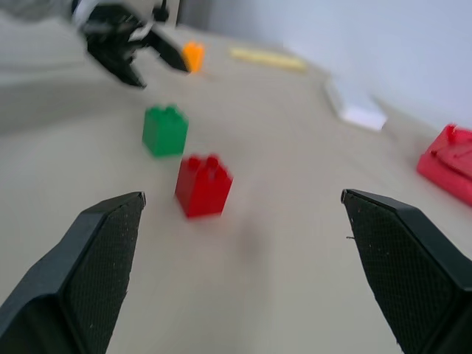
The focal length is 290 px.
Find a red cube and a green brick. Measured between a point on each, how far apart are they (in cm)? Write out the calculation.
Red cube: at (203, 181), depth ≈ 20.8 cm
Green brick: at (166, 125), depth ≈ 26.2 cm
Difference across the image ≈ 6.2 cm
Depth difference = 26.2 − 20.8 = 5.4 cm
Straight-line distance = √(difference across the image² + depth difference²) = √(6.2² + 5.4²) = 8.2 cm
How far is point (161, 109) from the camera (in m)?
0.276
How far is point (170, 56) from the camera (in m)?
0.349
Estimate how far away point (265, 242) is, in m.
0.224
